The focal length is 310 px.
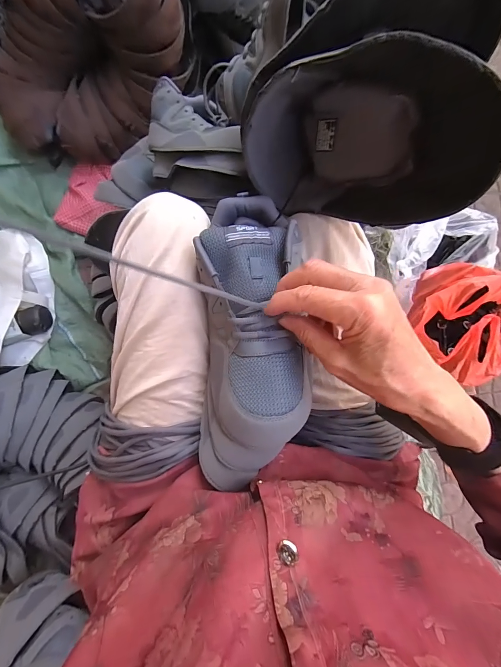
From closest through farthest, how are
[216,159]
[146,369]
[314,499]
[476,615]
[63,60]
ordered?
[476,615] → [314,499] → [146,369] → [216,159] → [63,60]

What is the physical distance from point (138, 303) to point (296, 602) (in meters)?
0.270

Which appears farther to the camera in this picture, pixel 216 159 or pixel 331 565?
pixel 216 159

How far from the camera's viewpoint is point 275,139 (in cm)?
35.1

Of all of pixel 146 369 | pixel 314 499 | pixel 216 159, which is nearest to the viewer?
pixel 314 499

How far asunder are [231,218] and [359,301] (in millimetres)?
190

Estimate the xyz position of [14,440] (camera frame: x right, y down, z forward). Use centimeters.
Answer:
(-42.0, 19.1, 55.1)

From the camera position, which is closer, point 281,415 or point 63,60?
point 281,415

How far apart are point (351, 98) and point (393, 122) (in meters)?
0.052

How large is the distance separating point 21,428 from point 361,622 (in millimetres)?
607

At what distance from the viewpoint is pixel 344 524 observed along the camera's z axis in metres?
0.232

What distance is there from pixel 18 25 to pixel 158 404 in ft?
2.436

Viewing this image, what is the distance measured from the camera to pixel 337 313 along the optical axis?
0.209 m

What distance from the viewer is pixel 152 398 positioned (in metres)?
0.316

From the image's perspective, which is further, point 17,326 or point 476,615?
point 17,326

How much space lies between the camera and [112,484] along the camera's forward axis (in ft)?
1.066

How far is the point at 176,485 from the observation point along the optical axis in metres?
0.298

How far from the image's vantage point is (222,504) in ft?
0.872

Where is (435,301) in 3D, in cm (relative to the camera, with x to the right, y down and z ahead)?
(37.7, -6.5, 63.2)

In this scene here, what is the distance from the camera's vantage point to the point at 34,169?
727mm

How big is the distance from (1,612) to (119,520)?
0.309 m

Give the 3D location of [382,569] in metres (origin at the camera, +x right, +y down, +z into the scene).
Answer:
(0.085, 0.153, 0.202)

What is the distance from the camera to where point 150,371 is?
315mm
